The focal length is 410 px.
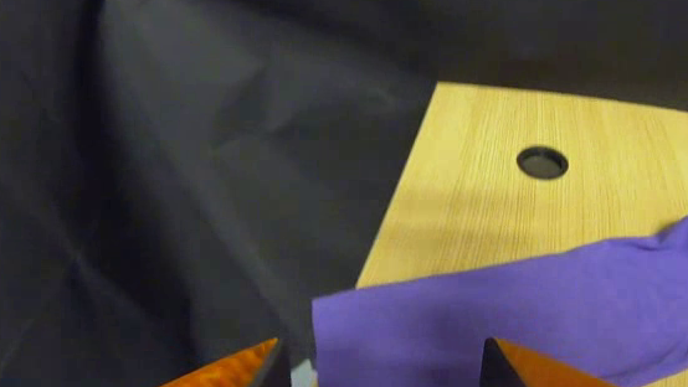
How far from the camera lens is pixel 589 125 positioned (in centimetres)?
41.6

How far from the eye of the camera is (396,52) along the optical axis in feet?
1.560

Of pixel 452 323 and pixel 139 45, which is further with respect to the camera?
pixel 139 45

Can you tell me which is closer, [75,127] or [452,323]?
[452,323]

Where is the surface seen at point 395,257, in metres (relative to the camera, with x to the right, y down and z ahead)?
(0.043, 0.062, 0.333)

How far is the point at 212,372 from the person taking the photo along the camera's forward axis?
4.58 inches

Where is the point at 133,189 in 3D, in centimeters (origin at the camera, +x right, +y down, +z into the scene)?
(-33.9, -0.5, 57.6)

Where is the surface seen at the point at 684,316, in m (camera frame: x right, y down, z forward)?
(0.271, 0.119, 0.218)

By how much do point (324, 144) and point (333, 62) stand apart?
158 mm

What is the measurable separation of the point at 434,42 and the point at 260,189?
389 mm

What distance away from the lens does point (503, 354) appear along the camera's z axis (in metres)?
0.123

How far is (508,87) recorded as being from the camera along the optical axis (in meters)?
0.480

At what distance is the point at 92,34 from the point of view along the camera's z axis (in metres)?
0.433

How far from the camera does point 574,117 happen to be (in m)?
0.431

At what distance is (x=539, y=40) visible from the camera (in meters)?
0.392

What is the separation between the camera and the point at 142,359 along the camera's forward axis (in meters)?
0.579

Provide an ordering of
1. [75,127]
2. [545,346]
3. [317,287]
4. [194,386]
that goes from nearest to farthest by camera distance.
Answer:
1. [194,386]
2. [545,346]
3. [75,127]
4. [317,287]

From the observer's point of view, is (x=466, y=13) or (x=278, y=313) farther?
(x=278, y=313)

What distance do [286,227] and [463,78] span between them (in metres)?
0.420

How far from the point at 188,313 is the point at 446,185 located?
581mm

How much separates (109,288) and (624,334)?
66.8cm

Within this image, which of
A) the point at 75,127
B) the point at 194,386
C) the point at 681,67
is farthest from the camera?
the point at 75,127

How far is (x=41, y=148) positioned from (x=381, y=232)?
1.473ft
